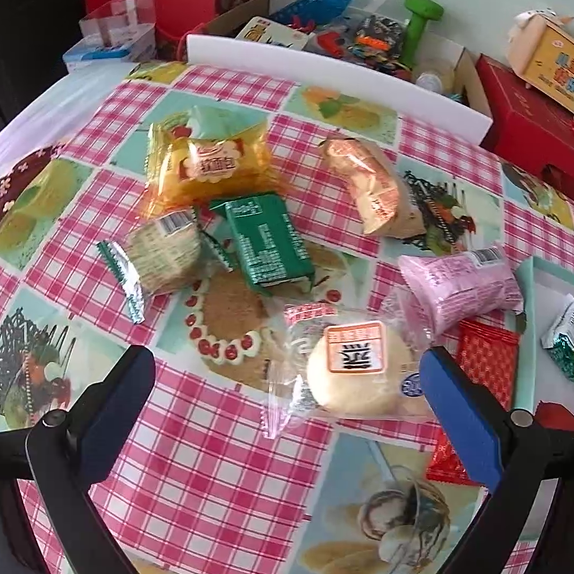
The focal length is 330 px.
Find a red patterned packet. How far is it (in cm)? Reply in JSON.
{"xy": [482, 363], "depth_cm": 19.1}
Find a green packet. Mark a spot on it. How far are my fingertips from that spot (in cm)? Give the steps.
Where the fingertips would meet: at (284, 343), depth ≈ 13.1 cm
Green packet: at (267, 242), depth ≈ 20.6 cm
Forward = object depth - fingertip depth = 20.6 - 13.1 = 7.5 cm
Right of the fingertips ≈ -1.1 cm
Down from the fingertips ≈ -4.4 cm
Total distance = √(forward² + right² + down²) = √(7.5² + (-1.1)² + (-4.4)²) = 8.8 cm
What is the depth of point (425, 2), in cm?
40.2
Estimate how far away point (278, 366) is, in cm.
17.2
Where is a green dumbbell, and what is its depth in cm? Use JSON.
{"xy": [418, 24], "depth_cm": 44.7}
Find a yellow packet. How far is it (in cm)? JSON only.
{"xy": [208, 162], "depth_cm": 21.5}
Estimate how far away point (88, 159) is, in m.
0.259
